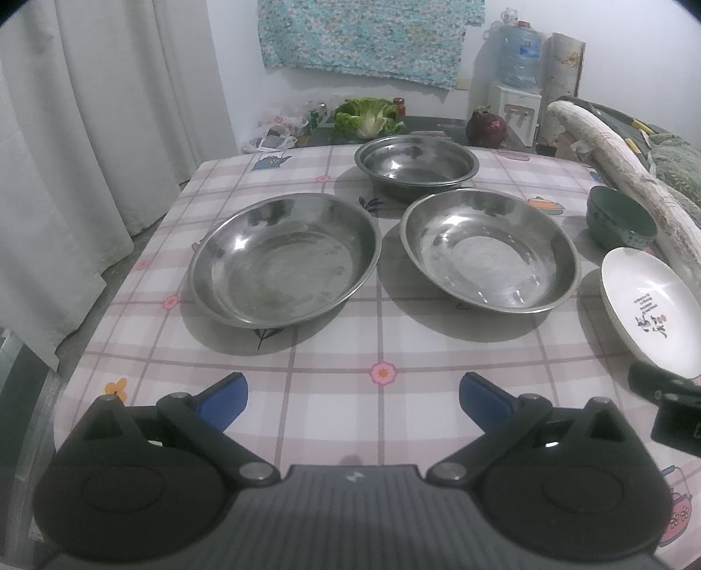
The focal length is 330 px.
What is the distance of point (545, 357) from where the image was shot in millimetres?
251

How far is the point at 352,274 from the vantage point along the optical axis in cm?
32.7

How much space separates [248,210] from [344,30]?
1861 millimetres

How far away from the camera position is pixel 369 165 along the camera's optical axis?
432 mm

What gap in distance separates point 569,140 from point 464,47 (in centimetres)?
136.2

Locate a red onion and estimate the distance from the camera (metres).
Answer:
[486, 127], 0.600 metres

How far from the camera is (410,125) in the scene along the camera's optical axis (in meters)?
0.761

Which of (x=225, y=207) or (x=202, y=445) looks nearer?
(x=202, y=445)

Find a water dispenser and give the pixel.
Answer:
(517,66)

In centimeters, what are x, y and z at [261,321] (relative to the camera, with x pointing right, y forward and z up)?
(-8.4, 29.6, -2.1)

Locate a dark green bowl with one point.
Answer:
[620,219]

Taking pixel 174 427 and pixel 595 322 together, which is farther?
pixel 595 322

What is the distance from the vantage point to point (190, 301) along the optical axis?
0.319 m

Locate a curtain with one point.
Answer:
(88, 132)

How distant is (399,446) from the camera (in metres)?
0.215

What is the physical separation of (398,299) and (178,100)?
1.688 m

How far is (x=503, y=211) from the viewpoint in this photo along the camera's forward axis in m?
0.359

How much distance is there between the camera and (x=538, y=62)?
128.1 centimetres

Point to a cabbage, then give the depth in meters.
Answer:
[368,116], 0.642 meters

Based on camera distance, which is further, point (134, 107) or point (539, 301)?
point (134, 107)

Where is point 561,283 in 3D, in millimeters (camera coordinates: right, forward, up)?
(214, 285, 16)

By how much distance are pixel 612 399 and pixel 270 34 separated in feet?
7.493

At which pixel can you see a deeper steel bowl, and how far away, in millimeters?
(416, 165), 445 millimeters
